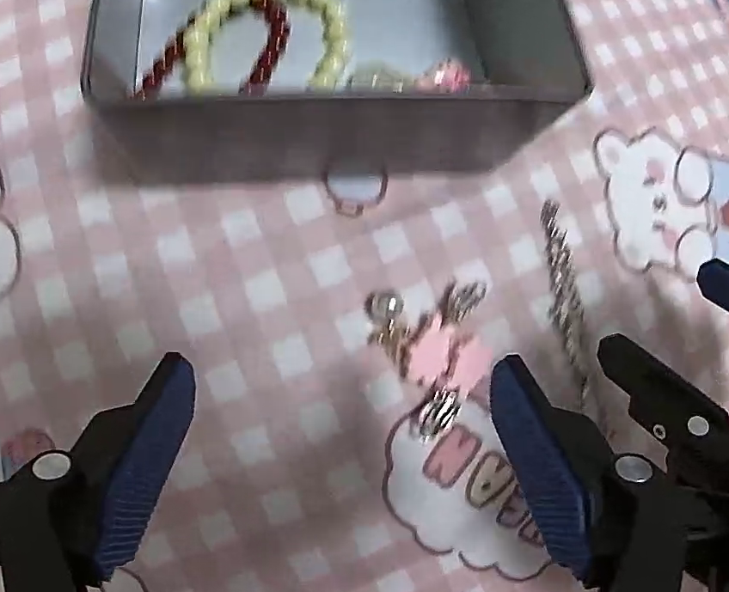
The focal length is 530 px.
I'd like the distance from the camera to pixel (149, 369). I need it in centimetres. 16.5
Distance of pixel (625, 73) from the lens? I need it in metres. 0.223
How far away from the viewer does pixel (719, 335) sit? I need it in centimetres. 21.8
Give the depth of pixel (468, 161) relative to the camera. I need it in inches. 7.2
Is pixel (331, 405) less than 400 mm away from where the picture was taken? Yes.
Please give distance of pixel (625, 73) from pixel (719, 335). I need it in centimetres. 13.8
